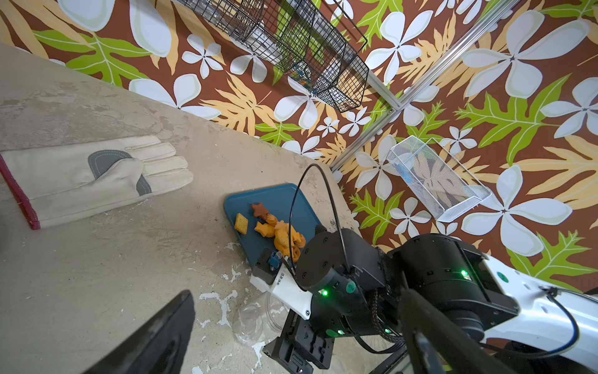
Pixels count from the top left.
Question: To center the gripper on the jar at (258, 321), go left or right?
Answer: left

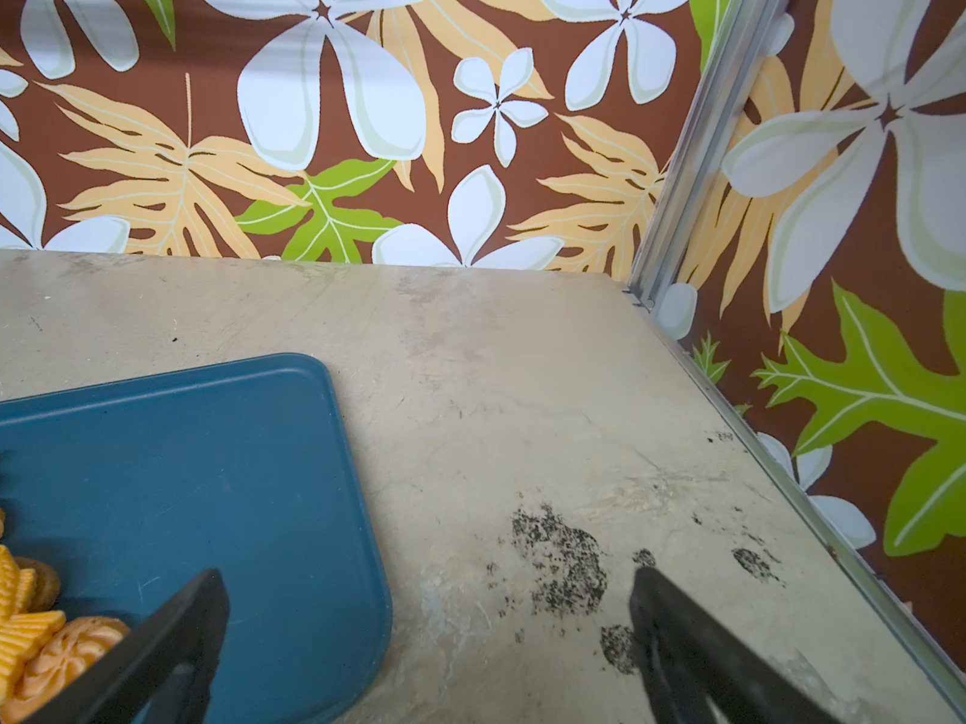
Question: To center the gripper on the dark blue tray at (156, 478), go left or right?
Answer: left

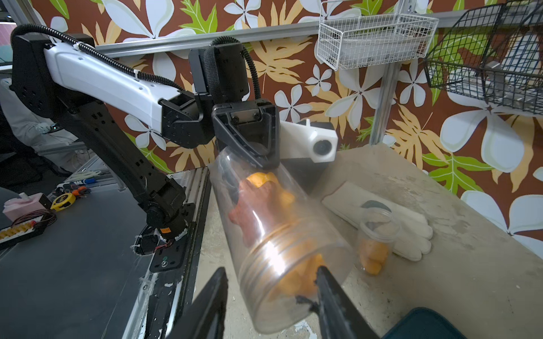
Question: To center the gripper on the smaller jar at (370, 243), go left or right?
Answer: right

